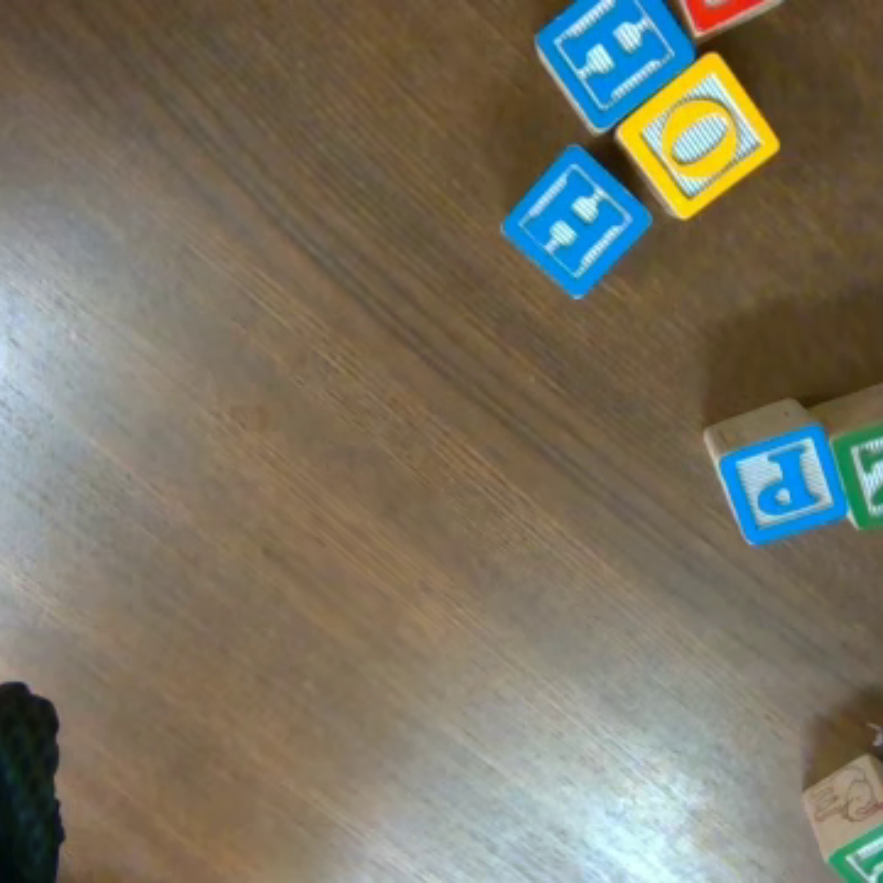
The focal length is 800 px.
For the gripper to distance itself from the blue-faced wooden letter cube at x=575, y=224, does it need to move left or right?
Left

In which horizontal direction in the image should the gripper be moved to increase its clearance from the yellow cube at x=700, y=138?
Left

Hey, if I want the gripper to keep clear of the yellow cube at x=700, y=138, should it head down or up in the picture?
Down

